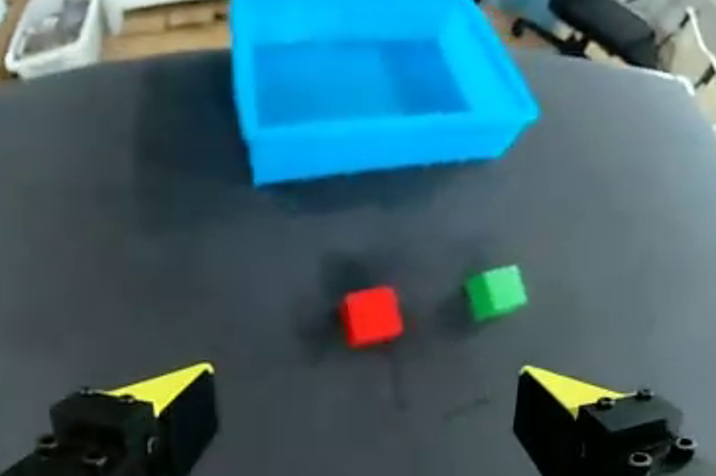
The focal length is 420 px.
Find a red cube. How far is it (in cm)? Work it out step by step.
Location: (372, 309)
Opposite edges: (342, 323), (398, 310)
Span in the image = sqrt((398 - 342)^2 + (323 - 310)^2) = 57 px
Real span: about 3.6 cm
Distance = focal length * real span / span in the image = 420 * 3.6 / 57 = 26.5 cm
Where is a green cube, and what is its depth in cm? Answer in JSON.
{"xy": [494, 294], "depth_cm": 28.2}
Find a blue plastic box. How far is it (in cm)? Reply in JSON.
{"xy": [358, 73], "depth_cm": 37.5}
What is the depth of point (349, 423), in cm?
25.0
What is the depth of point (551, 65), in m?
0.466
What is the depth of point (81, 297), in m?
0.241
